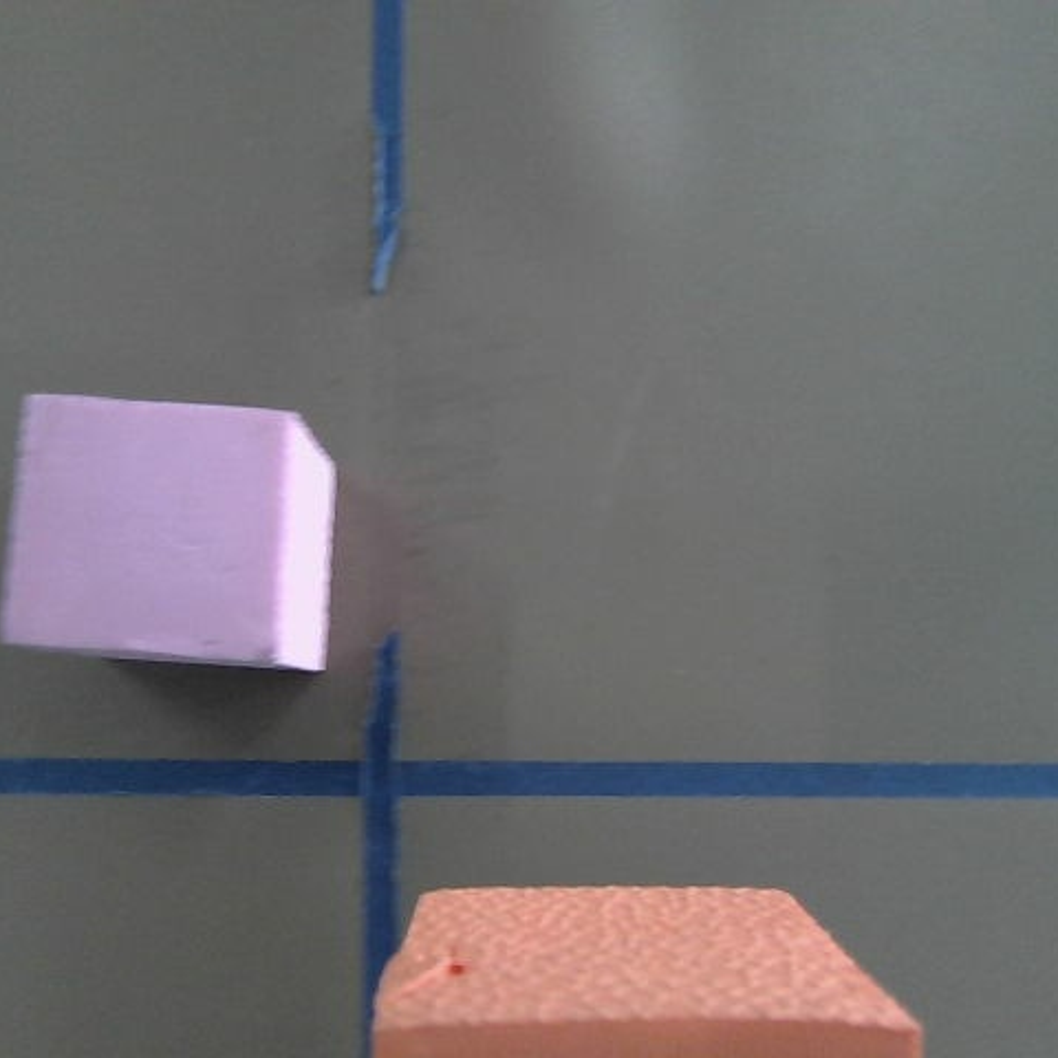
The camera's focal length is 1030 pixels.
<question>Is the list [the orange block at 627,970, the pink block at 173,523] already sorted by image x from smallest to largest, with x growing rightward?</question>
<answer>no</answer>
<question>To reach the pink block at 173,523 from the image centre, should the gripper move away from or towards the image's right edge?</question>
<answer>away from</answer>
